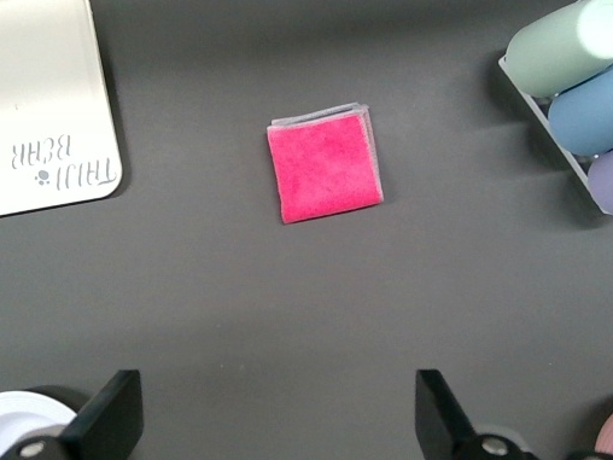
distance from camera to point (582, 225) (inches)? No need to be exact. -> Roughly 22 inches from the viewpoint.
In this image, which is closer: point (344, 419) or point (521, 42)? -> Point (521, 42).
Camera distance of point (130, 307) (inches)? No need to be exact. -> Somewhere near 23 inches.
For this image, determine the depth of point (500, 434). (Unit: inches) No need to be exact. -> That's 23 inches.
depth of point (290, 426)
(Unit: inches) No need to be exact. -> About 24 inches.
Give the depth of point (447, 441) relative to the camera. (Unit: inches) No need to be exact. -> 5 inches.
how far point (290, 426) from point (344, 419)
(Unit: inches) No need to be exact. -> approx 3 inches
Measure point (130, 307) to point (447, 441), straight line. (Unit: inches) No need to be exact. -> I'd say 21 inches.
